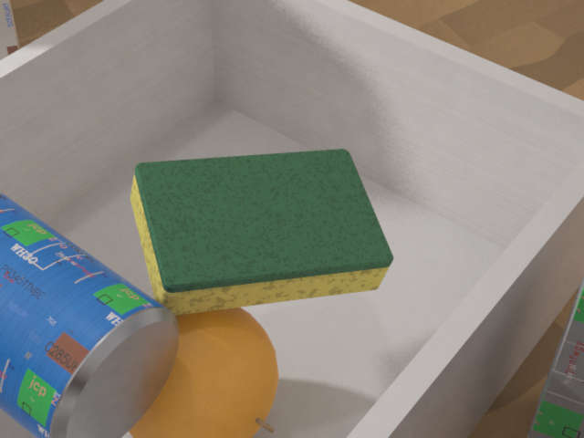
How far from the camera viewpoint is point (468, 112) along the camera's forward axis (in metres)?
0.554

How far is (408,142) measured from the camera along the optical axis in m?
0.598

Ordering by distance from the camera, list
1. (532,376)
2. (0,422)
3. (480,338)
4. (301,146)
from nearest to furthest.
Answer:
(480,338) → (0,422) → (532,376) → (301,146)

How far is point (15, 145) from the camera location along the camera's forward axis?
21.63 inches

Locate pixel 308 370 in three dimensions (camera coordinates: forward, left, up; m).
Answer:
(0.528, -0.009, -0.083)

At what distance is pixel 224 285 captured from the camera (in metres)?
0.436

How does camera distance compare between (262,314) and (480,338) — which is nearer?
(480,338)

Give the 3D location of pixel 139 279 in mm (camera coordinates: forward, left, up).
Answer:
(571, 91, -36)

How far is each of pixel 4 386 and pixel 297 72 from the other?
0.317m

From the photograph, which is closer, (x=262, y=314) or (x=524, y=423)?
(x=524, y=423)

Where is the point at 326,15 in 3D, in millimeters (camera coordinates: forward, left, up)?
(581, -21, 123)

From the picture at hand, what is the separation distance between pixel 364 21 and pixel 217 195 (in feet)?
0.544

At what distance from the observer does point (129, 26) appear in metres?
0.582

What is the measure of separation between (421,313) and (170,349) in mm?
193

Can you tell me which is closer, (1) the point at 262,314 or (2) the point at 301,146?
(1) the point at 262,314

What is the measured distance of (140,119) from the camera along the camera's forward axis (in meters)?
0.635

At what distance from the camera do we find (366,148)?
625 mm

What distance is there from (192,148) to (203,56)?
0.064 metres

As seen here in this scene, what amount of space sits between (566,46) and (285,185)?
1.257 ft

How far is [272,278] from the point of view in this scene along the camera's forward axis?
1.454 feet

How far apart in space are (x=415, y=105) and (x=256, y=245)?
0.575ft

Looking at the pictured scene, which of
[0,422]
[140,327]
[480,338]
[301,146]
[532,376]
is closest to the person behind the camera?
[140,327]

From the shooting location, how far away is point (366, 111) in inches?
23.85
